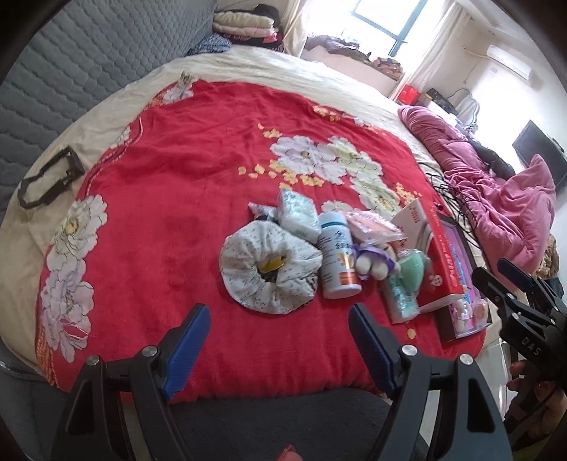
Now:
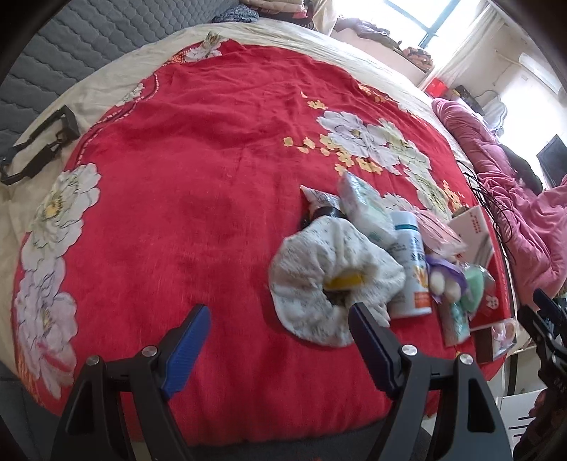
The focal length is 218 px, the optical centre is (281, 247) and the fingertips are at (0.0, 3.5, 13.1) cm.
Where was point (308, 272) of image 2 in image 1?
[241, 256]
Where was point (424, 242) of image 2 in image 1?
[353, 234]
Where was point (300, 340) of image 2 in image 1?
[246, 309]
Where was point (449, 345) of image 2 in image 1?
[397, 322]
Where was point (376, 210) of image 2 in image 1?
[301, 213]
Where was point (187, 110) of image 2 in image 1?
[165, 153]
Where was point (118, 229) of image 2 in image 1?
[122, 240]
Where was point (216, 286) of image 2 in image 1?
[188, 274]
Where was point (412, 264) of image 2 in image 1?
[336, 251]
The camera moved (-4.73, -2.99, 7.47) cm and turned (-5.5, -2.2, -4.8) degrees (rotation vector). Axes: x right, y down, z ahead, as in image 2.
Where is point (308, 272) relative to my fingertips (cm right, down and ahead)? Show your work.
Same point in image 1: (241, 256)
Lens distortion: small
Without the rotation = (241, 256) rotated by (5.5, 2.2, 4.8) degrees = (250, 232)
Parallax in x = 250 - 308 = -58 px
Pixels from centre = 250 - 281 = -31 px
Depth = (focal length * move right - pixels from centre * move ahead) / parallax = (218 * (-4.73) - (-31) * 7.47) / (-58) = (-1031.14 - (-231.57)) / (-58) = -799.57 / (-58) = 13.8 cm
Right of the camera = (x - centre x) * depth / focal length = (308 - 281) * 13.8 / 218 = 1.7 cm
Down from the camera = (y - centre y) * depth / focal length = (272 - 247) * 13.8 / 218 = 1.6 cm
Offset = (right, down, depth) - fingertips = (1.7, 1.6, 13.8) - (0.0, 3.5, 13.1) = (1.7, -1.9, 0.7) cm
Would closing now pinch that exact spot? maybe
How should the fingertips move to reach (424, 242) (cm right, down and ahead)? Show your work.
Same point in image 1: (353, 234)
Lens distortion: too large to triangulate
Depth ≈ 20.6 cm
Right of the camera ≈ 16.0 cm
Down from the camera ≈ -0.7 cm
Offset = (right, down, depth) - fingertips = (16.0, -0.7, 20.6) - (0.0, 3.5, 13.1) = (16.0, -4.2, 7.5) cm
Would closing now pinch that exact spot? no
